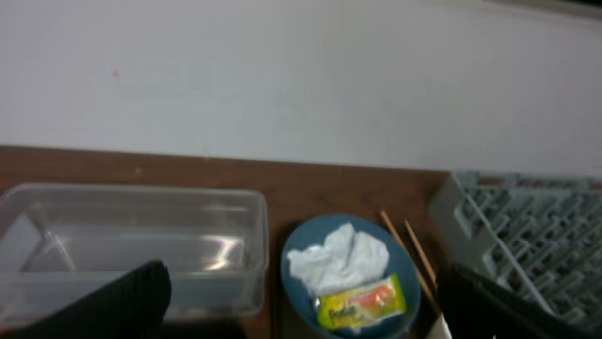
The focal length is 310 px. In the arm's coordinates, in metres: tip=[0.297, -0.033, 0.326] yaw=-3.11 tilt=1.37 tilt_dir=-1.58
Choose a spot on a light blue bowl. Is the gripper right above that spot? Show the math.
Light blue bowl: pixel (310, 234)
Spot straight below the gripper: below the picture
Offset right in the picture ≈ 0.068 m
Offset up in the picture ≈ 0.272 m
Picture right, in the arm's axes = (cos(yaw), sin(yaw)) = (cos(-3.11), sin(-3.11)) = (-1.000, -0.032)
Picture up, in the arm's axes = (-sin(yaw), cos(yaw)) = (0.032, -1.000)
Move = offset right × picture right + offset up × picture up = 0.068 × (-1.000, -0.032) + 0.272 × (0.032, -1.000) = (-0.059, -0.274) m
Target = tip + move = (0.297, -0.033) + (-0.059, -0.274) = (0.238, -0.307) m
Length of the move = √((-0.059)² + (-0.274)²) = 0.280 m
Lined up (within 0.02 m)? 0.280 ≥ 0.02, so no
